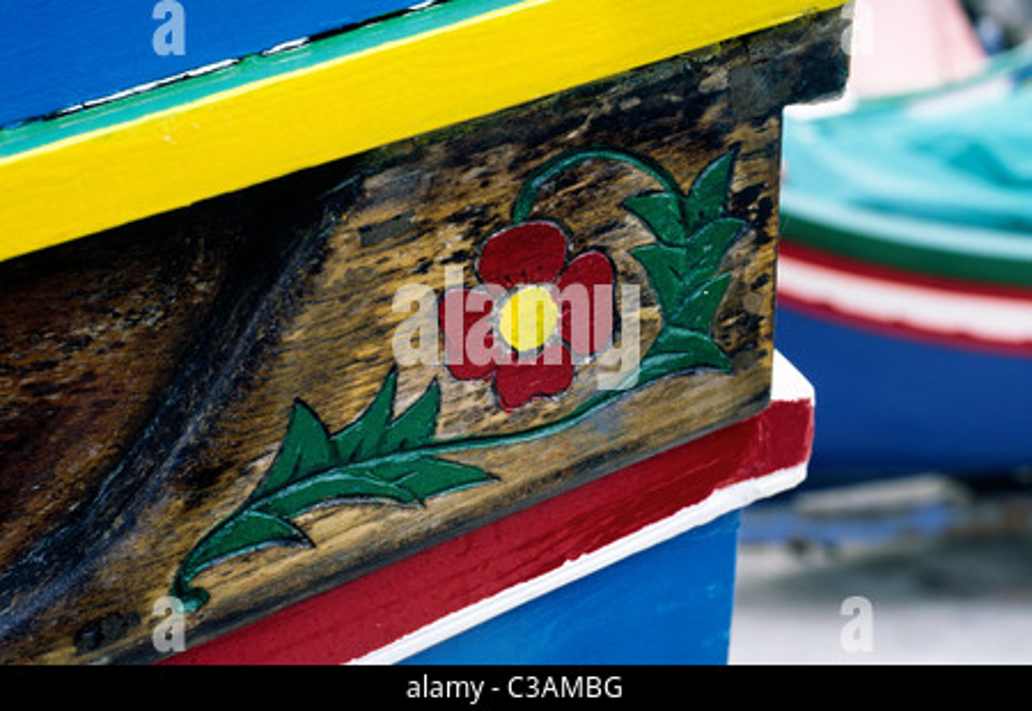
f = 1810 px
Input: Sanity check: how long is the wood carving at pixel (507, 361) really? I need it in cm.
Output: 32.2 centimetres
